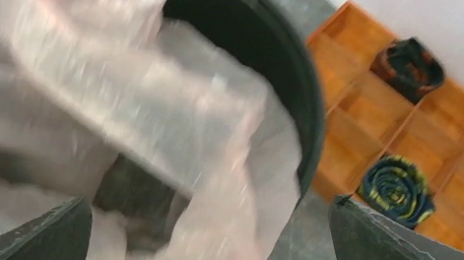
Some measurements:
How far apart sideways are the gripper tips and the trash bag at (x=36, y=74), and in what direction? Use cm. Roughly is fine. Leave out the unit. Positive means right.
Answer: -7
